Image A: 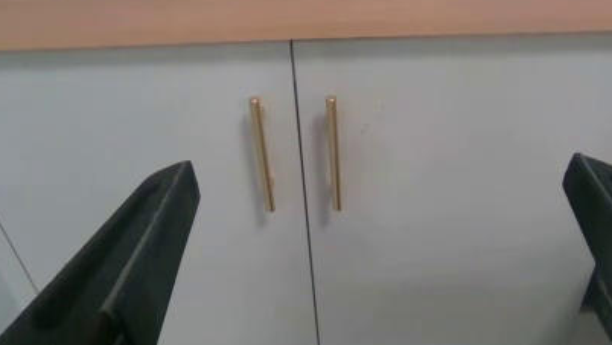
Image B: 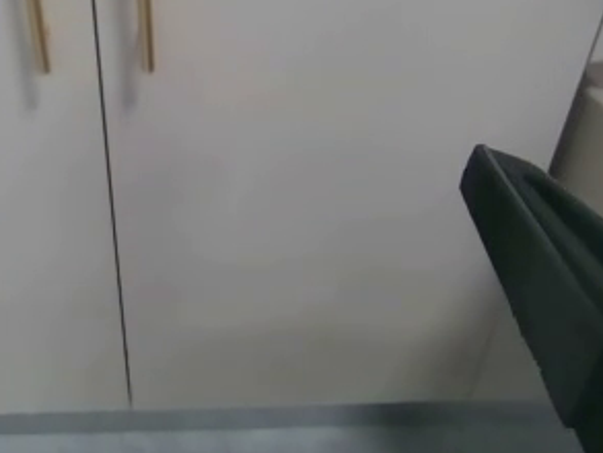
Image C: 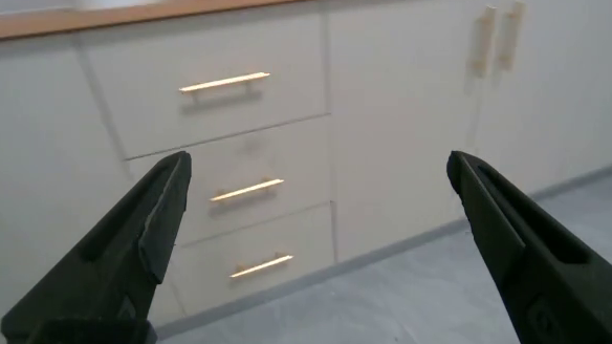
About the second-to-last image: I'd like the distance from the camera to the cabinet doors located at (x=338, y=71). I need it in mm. about 546 mm
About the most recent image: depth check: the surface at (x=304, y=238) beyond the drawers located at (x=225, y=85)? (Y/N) Y
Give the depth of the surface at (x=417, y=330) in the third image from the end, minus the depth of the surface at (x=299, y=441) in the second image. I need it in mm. -132 mm
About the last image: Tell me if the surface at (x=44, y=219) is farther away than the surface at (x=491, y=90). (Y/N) N
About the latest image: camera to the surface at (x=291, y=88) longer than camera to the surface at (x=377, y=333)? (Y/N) N
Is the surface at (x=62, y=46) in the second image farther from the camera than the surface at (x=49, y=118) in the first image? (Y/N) N
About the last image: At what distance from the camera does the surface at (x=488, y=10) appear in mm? about 728 mm
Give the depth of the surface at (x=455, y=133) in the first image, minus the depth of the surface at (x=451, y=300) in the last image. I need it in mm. -337 mm
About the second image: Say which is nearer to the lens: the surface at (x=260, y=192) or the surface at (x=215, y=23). the surface at (x=215, y=23)
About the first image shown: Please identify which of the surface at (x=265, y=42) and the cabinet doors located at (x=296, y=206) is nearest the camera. the surface at (x=265, y=42)
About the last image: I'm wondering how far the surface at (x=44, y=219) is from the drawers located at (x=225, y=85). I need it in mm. about 393 mm
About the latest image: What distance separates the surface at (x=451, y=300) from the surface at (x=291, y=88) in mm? about 673 mm
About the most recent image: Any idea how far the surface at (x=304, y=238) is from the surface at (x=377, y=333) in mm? about 290 mm
